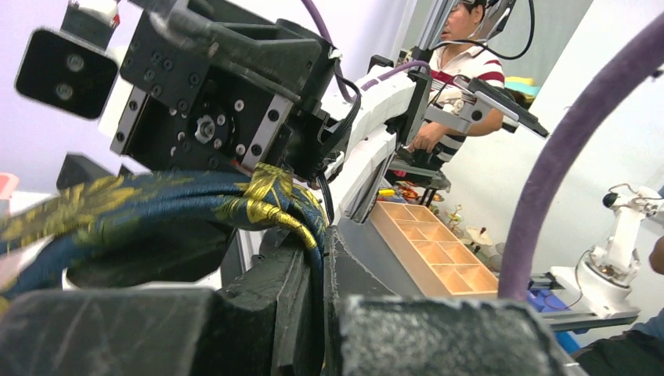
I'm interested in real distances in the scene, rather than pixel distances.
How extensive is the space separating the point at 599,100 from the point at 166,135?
0.188 metres

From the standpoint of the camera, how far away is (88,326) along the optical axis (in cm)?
3.1

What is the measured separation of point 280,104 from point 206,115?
0.043m

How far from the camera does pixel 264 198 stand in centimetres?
10.9

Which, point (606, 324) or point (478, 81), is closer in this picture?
point (478, 81)

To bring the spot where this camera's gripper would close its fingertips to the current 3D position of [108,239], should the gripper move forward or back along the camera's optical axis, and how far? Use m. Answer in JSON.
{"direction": "back", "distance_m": 0.050}

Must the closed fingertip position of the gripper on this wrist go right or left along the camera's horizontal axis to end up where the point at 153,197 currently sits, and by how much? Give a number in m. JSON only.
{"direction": "left", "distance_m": 0.049}

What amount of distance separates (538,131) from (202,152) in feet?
1.773

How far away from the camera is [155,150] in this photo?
7.48 inches

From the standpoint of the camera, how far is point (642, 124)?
77.60 inches

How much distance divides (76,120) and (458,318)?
71.7cm

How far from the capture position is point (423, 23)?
69.2cm

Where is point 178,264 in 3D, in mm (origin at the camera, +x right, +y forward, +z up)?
(-63, 140, -30)

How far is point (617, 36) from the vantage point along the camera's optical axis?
7.045ft

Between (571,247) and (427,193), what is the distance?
3.625ft

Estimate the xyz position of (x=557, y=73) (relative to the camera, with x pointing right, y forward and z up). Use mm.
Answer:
(1642, 2421, 860)

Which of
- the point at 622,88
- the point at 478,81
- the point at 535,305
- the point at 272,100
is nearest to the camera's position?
the point at 622,88

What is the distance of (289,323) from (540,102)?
9.780ft

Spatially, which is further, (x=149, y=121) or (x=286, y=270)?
(x=149, y=121)

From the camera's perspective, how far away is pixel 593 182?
215.3 cm

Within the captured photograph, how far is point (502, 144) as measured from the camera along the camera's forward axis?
2.620m

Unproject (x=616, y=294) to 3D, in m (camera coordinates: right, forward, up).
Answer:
(0.697, 0.813, -0.247)

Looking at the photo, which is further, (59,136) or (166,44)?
(59,136)

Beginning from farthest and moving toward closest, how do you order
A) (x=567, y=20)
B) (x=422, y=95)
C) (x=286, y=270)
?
1. (x=567, y=20)
2. (x=422, y=95)
3. (x=286, y=270)

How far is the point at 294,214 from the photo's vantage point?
0.380ft

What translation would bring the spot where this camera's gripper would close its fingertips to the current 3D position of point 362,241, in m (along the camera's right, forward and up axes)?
(0.079, 0.617, -0.094)

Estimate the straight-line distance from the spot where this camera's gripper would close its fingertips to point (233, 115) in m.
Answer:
0.078
